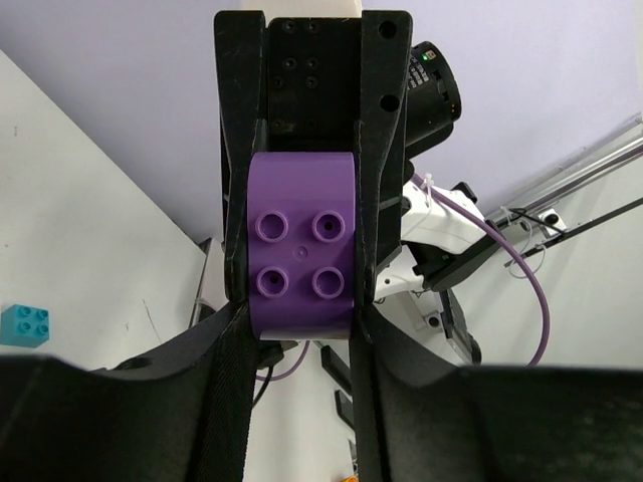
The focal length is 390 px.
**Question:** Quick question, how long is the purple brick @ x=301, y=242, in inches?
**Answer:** 2.3 in

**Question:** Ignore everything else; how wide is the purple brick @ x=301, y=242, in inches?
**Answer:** 1.2 in

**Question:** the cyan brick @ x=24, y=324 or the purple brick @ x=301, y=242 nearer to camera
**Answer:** the purple brick

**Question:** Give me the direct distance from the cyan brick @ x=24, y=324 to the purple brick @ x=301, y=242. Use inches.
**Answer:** 14.3 in

